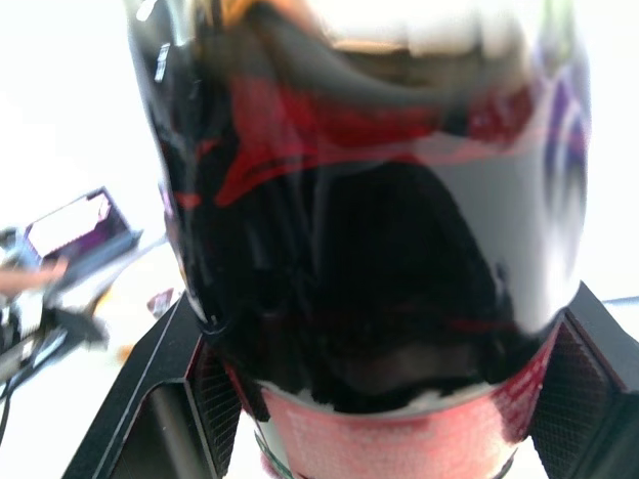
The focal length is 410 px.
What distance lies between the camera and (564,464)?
63mm

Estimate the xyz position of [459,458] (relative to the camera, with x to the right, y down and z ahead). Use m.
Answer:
(0.021, 0.033, 0.061)

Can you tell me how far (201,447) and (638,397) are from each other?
0.063 metres

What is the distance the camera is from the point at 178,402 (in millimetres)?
60

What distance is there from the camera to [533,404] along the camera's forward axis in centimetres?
6.7

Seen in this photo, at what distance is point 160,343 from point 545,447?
0.065 m

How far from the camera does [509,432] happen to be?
0.214ft

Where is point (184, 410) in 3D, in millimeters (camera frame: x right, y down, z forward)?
(-20, 26, 61)

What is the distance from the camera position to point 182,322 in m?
0.067

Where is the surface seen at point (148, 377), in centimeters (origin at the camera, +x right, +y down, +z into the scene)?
(-2.5, 2.0, 5.9)

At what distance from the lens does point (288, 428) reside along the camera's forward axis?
63mm

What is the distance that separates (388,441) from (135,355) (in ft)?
0.131

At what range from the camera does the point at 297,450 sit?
64 mm

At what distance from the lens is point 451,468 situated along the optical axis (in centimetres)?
6.1

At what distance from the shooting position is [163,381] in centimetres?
5.8

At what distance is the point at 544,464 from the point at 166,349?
64mm
